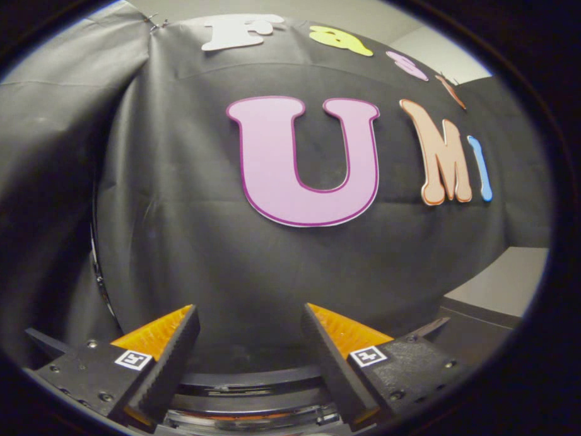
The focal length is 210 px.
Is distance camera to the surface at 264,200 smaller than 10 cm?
No.
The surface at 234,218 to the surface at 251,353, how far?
28.1 cm.
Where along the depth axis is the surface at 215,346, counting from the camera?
28.3 cm.
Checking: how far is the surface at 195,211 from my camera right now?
29.1 cm.
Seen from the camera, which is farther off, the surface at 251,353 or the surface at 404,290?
The surface at 404,290.
